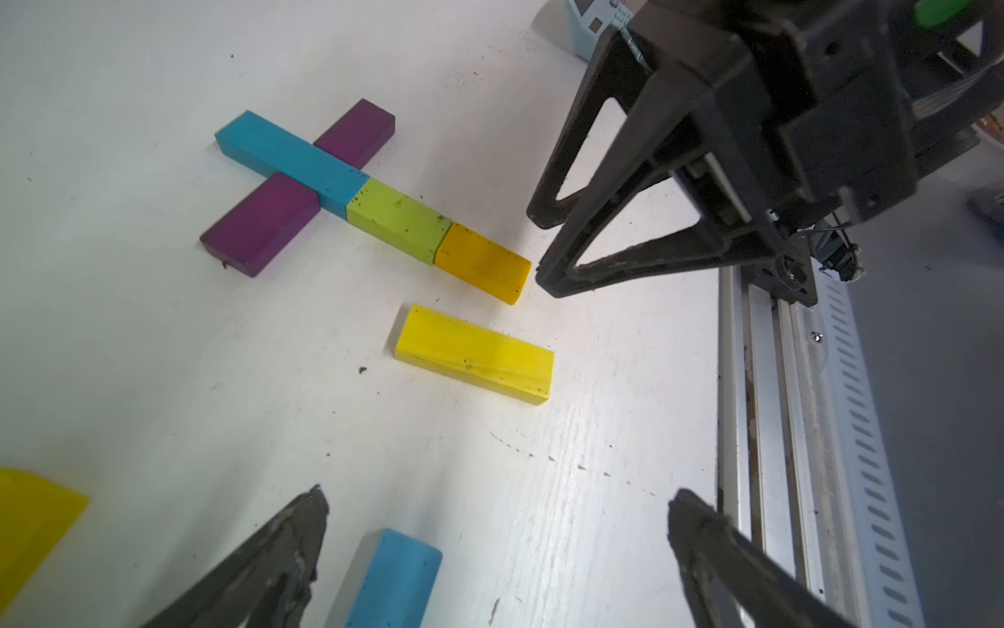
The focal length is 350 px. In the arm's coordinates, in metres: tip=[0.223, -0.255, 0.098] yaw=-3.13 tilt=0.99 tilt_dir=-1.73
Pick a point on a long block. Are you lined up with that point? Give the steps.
Long block: at (392, 216)
Where the gripper would land if it went straight down: (449, 511)
Gap right in the picture ≈ -0.048 m
Gap up in the picture ≈ 0.155 m
Picture right, in the arm's axes = (cos(yaw), sin(yaw)) = (cos(-3.13), sin(-3.13)) = (-1.000, -0.012)
Picture up, in the arm's axes = (-sin(yaw), cos(yaw)) = (0.012, -1.000)
Move = gap right × picture right + gap up × picture up = -0.048 × (-1.000, -0.012) + 0.155 × (0.012, -1.000) = (0.050, -0.154) m
New position = tip + move = (0.223, -0.255) + (0.050, -0.154) = (0.273, -0.409) m
Distance to move = √(0.050² + (-0.154)²) = 0.162 m
Lined up (within 0.02 m)? 0.162 ≥ 0.02, so no
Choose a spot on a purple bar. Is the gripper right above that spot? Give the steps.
Purple bar: at (249, 236)
Where the gripper would land if it went straight down: (449, 511)
Gap right in the picture ≈ -0.121 m
Gap up in the picture ≈ 0.125 m
Picture right, in the arm's axes = (cos(yaw), sin(yaw)) = (cos(-3.13), sin(-3.13)) = (-1.000, -0.012)
Picture up, in the arm's axes = (-sin(yaw), cos(yaw)) = (0.012, -1.000)
Move = gap right × picture right + gap up × picture up = -0.121 × (-1.000, -0.012) + 0.125 × (0.012, -1.000) = (0.122, -0.124) m
New position = tip + move = (0.223, -0.255) + (0.122, -0.124) = (0.345, -0.379) m
Distance to move = √(0.122² + (-0.124)²) = 0.174 m
Lined up (within 0.02 m)? 0.174 ≥ 0.02, so no
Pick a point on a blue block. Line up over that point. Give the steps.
Blue block: at (263, 147)
Where the gripper would land if it went straight down: (449, 511)
Gap right in the picture ≈ -0.132 m
Gap up in the picture ≈ 0.189 m
Picture right, in the arm's axes = (cos(yaw), sin(yaw)) = (cos(-3.13), sin(-3.13)) = (-1.000, -0.012)
Picture up, in the arm's axes = (-sin(yaw), cos(yaw)) = (0.012, -1.000)
Move = gap right × picture right + gap up × picture up = -0.132 × (-1.000, -0.012) + 0.189 × (0.012, -1.000) = (0.134, -0.187) m
New position = tip + move = (0.223, -0.255) + (0.134, -0.187) = (0.357, -0.442) m
Distance to move = √(0.134² + (-0.187)²) = 0.230 m
Already lined up (within 0.02 m)? 0.230 ≥ 0.02, so no
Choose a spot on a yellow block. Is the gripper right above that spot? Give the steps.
Yellow block: at (441, 343)
Where the gripper would land if it went straight down: (449, 511)
Gap right in the picture ≈ -0.011 m
Gap up in the picture ≈ 0.078 m
Picture right, in the arm's axes = (cos(yaw), sin(yaw)) = (cos(-3.13), sin(-3.13)) = (-1.000, -0.012)
Picture up, in the arm's axes = (-sin(yaw), cos(yaw)) = (0.012, -1.000)
Move = gap right × picture right + gap up × picture up = -0.011 × (-1.000, -0.012) + 0.078 × (0.012, -1.000) = (0.012, -0.078) m
New position = tip + move = (0.223, -0.255) + (0.012, -0.078) = (0.235, -0.333) m
Distance to move = √(0.012² + (-0.078)²) = 0.079 m
Lined up (within 0.02 m)? 0.079 ≥ 0.02, so no
